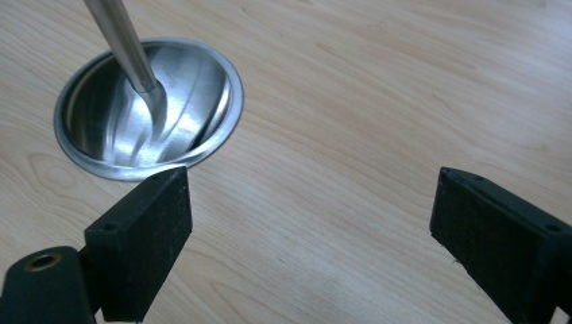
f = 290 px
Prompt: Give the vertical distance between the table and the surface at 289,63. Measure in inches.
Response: 0.0

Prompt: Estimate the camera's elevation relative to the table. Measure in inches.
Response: 7.5

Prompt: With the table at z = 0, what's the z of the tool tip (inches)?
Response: 3.6

